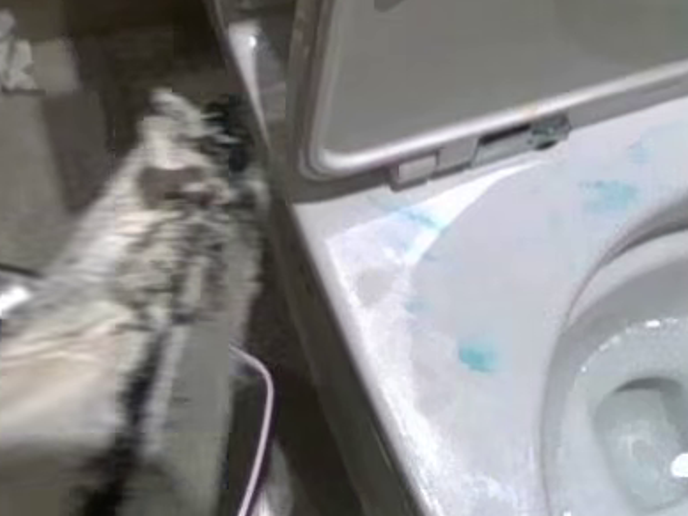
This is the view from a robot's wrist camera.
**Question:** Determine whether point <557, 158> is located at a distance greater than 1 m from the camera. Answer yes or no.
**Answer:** no

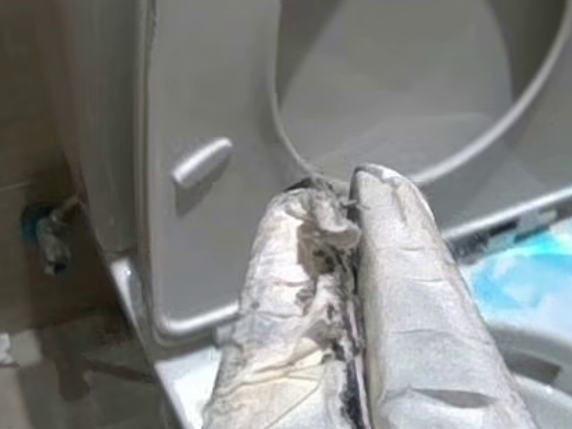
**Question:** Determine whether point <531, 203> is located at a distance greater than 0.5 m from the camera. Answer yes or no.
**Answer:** yes

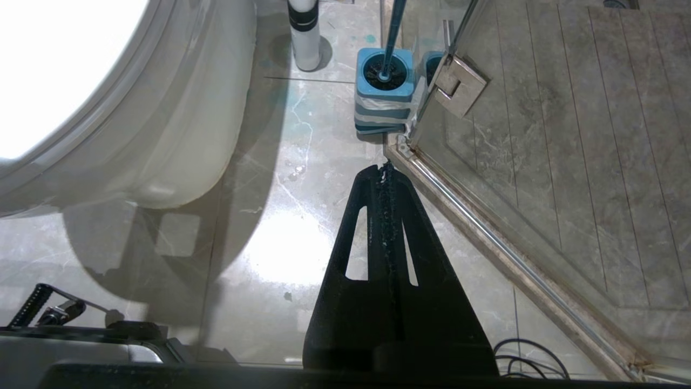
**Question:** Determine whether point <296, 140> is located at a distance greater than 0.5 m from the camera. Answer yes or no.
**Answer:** yes

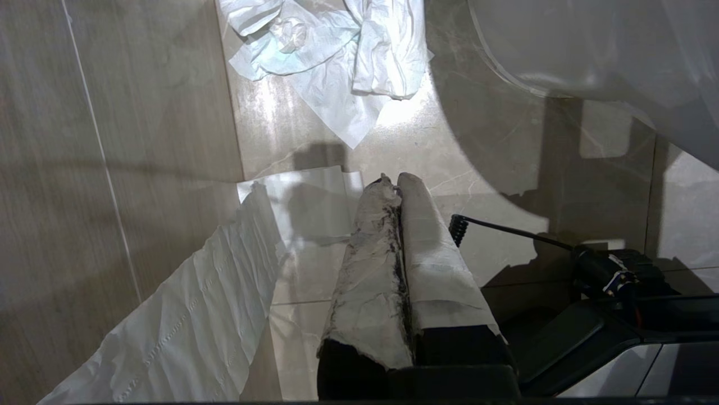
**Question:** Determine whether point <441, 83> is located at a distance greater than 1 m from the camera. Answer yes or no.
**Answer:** no

